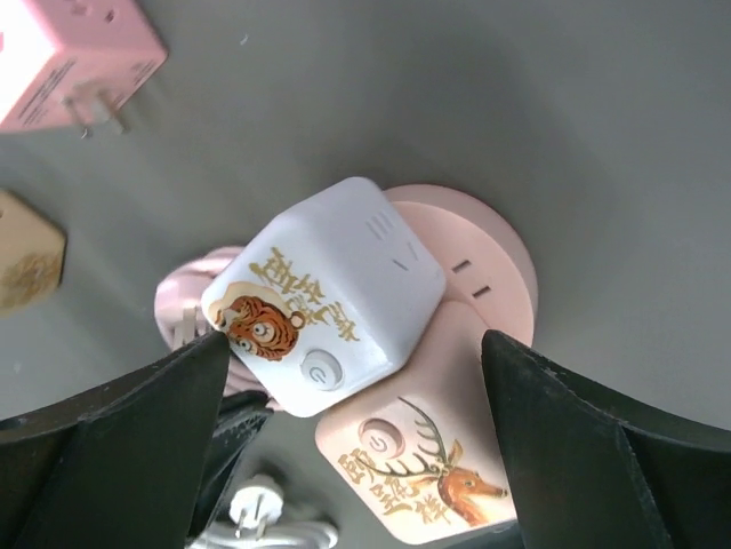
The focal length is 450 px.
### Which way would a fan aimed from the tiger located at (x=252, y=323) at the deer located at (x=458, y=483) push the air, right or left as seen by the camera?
right

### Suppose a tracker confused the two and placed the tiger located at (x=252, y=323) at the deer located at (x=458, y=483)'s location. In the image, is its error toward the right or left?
right

